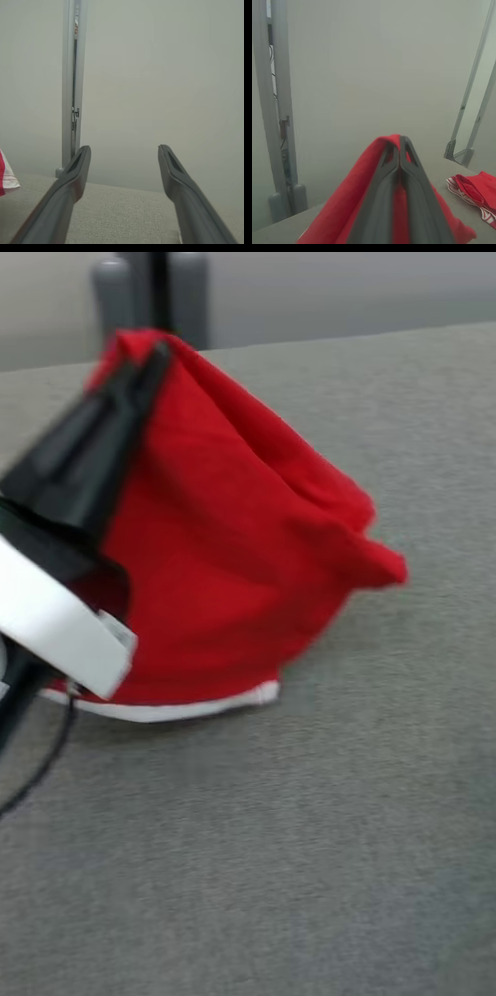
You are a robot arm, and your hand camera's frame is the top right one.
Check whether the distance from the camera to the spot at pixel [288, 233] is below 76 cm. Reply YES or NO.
YES

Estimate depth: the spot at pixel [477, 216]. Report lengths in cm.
37.8 cm

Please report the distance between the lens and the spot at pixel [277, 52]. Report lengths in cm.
43.2 cm

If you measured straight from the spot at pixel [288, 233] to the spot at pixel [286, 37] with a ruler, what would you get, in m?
0.430 m

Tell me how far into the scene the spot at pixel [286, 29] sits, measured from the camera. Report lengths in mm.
426 mm

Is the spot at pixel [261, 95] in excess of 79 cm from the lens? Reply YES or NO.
NO

